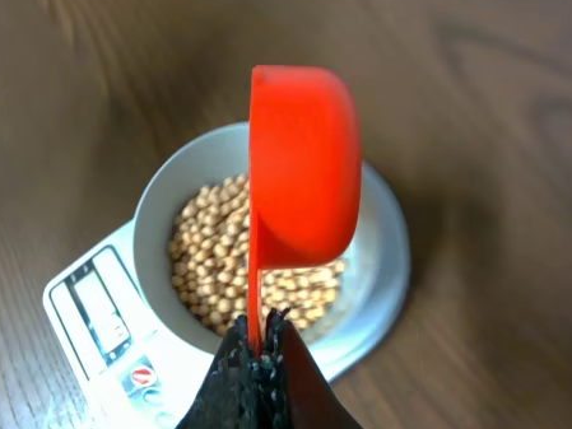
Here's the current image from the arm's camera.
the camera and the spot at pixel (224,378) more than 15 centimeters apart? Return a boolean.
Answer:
false
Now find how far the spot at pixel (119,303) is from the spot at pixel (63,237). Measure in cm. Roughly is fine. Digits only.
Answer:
8
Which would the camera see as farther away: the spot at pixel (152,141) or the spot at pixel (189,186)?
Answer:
spot at pixel (152,141)
